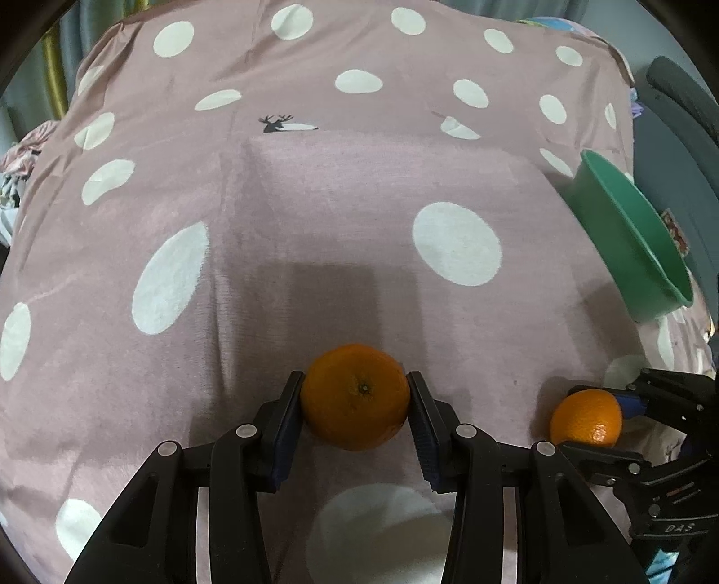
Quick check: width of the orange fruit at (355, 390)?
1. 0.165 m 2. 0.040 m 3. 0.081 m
2
